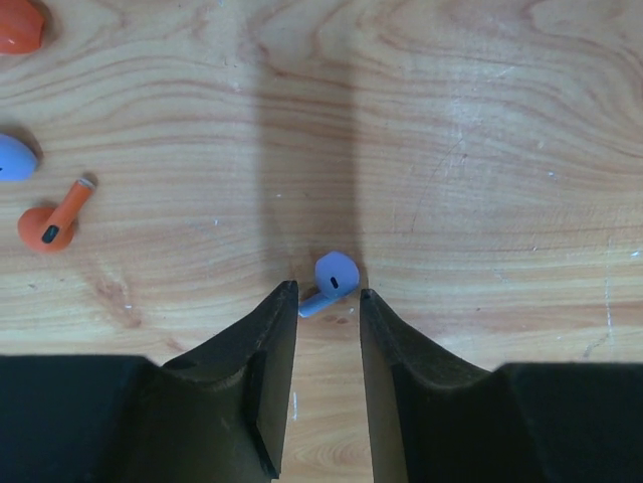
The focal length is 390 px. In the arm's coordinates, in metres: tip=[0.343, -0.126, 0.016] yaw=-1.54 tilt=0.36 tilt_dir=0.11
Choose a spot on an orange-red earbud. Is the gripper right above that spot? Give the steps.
Orange-red earbud: at (45, 228)
Where the gripper would land: (325, 293)
Offset right in the picture ≈ -0.091 m
Offset up in the picture ≈ 0.030 m
Picture right, in the arm's axes = (cos(yaw), sin(yaw)) = (cos(-1.54), sin(-1.54)) = (0.031, -1.000)
Picture up, in the arm's axes = (-sin(yaw), cos(yaw)) = (1.000, 0.031)
Move = offset right × picture right + offset up × picture up = -0.091 × (0.031, -1.000) + 0.030 × (1.000, 0.031) = (0.027, 0.092) m
New position = tip + move = (0.343, -0.126) + (0.027, 0.092) = (0.370, -0.034) m
Distance to move = √(0.027² + 0.092²) = 0.096 m
Lined up (within 0.02 m)? 0.096 ≥ 0.02, so no
